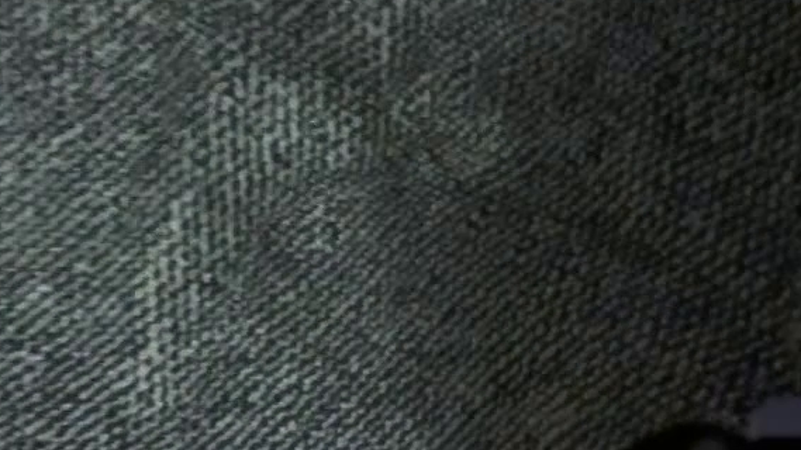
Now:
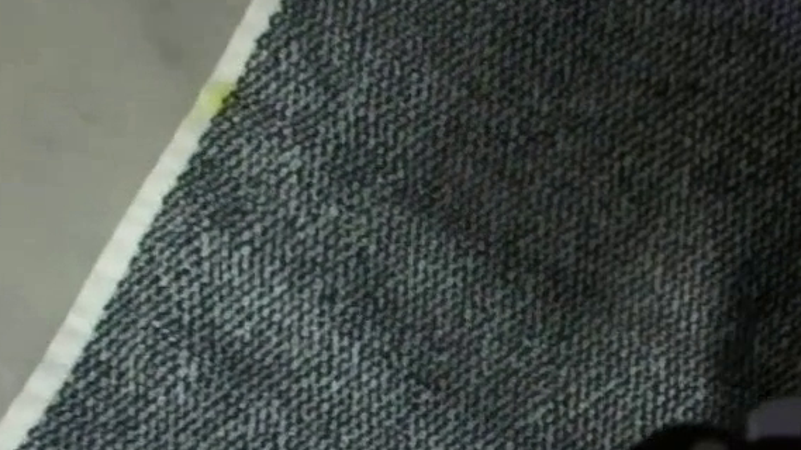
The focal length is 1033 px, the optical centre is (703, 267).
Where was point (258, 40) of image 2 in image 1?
out of view
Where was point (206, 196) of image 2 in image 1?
out of view
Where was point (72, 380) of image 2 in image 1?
out of view
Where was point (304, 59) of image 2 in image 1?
out of view
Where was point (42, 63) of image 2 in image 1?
out of view
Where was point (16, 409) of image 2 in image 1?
out of view
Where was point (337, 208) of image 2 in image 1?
out of view
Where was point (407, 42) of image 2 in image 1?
out of view
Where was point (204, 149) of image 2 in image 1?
out of view
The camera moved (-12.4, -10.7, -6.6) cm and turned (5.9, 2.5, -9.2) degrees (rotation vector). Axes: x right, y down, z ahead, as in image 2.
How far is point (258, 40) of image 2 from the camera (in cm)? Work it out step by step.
Match in image 1: out of view, so can't triangulate
Depth: about 29.6 cm
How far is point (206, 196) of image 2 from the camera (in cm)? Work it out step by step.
Match in image 1: out of view, so can't triangulate
Depth: about 29.5 cm
